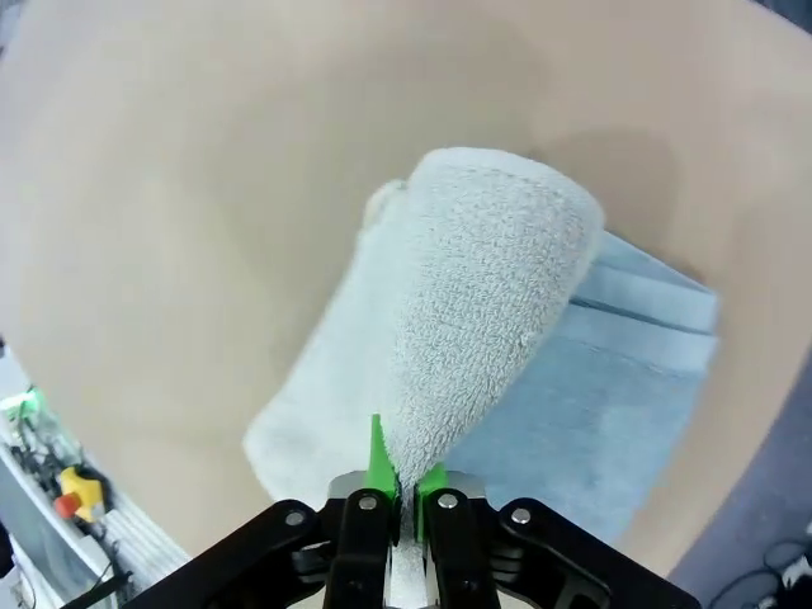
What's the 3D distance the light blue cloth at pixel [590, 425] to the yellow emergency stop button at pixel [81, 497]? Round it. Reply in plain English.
distance from the light blue cloth at pixel [590, 425] to the yellow emergency stop button at pixel [81, 497] is roughly 31 in
